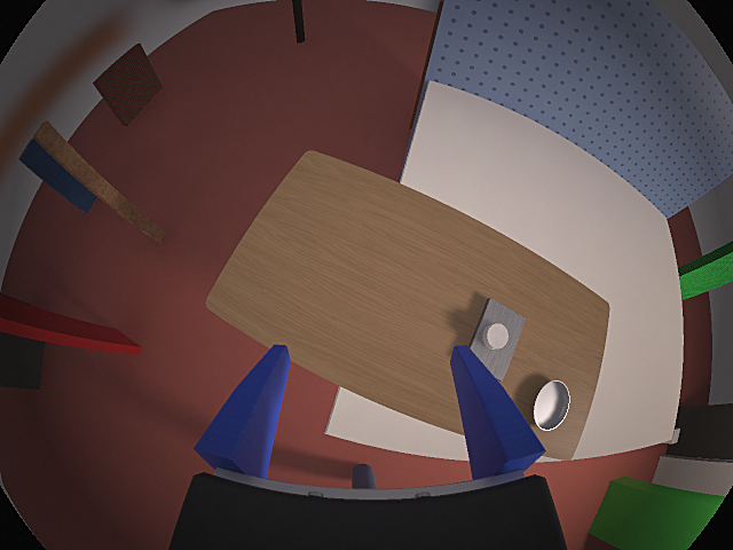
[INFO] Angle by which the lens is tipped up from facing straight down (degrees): 18
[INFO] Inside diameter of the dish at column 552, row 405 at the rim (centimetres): 7
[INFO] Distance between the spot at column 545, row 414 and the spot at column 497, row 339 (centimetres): 15
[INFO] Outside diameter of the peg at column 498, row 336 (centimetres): 3
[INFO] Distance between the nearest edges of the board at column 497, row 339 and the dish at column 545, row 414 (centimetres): 6
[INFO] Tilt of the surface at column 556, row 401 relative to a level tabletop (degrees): 0
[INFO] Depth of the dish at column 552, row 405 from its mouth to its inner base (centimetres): 1
